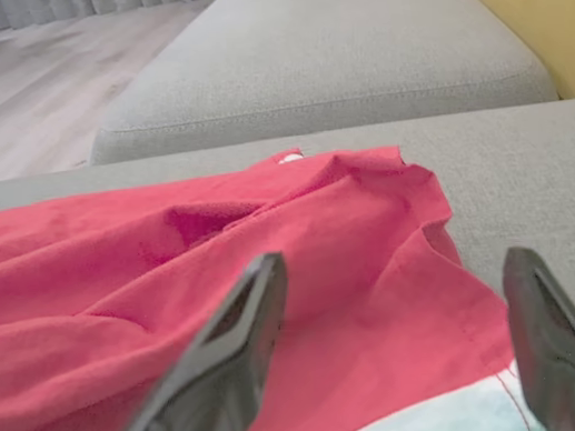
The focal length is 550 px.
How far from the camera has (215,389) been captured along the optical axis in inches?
3.10

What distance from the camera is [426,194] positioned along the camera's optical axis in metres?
0.221

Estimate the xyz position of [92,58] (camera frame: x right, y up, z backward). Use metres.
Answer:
(-0.828, 0.683, -2.576)

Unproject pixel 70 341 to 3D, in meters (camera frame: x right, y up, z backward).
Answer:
(-0.068, -0.041, -0.190)

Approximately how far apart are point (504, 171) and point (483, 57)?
36.6cm

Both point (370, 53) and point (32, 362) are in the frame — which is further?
point (370, 53)

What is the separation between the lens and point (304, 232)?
8.10 inches

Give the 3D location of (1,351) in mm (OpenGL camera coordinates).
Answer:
(-87, -42, -185)

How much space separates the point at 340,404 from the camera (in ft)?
0.604

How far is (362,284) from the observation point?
21.0 centimetres

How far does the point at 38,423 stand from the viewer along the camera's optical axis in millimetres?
175

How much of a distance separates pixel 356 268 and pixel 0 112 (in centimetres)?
216.2

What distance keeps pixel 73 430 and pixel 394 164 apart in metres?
0.146

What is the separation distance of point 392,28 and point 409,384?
0.632 m

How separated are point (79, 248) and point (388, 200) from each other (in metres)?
0.125

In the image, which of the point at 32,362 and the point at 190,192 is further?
the point at 190,192

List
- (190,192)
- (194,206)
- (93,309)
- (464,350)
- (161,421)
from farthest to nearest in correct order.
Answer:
(190,192) → (194,206) → (93,309) → (464,350) → (161,421)

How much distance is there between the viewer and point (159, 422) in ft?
0.242

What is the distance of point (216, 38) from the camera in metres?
0.839

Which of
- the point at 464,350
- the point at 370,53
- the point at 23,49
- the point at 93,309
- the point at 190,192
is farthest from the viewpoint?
the point at 23,49

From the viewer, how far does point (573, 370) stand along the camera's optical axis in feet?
0.233

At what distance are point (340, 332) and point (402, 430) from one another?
47 millimetres

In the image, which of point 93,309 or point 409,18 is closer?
point 93,309
